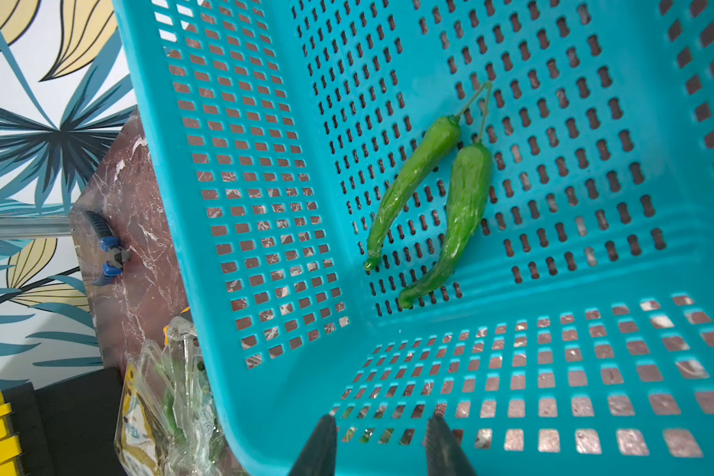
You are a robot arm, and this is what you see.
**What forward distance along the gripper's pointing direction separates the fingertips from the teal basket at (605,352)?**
3.3 centimeters.

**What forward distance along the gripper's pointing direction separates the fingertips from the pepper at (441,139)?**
11.8 centimeters.

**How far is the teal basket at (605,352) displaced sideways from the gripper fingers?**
Right 9.3 centimeters.

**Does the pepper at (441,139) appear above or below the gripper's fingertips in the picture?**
Above.

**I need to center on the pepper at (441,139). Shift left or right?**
Right.

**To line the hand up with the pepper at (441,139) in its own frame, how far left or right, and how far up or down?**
Right 3.4 centimeters, then up 7.0 centimeters.

